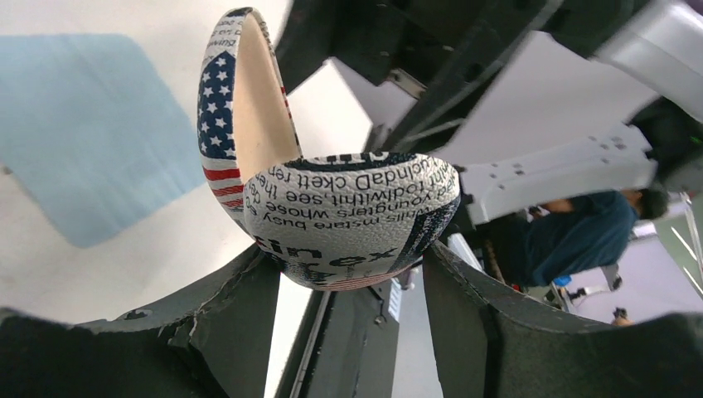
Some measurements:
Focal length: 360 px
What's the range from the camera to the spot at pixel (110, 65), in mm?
about 271 mm
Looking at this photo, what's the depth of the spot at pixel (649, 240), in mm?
about 2793 mm
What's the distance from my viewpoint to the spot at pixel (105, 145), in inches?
about 9.6 in
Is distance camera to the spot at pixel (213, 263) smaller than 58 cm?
yes
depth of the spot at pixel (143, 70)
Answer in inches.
about 11.6 in
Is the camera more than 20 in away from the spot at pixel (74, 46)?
no
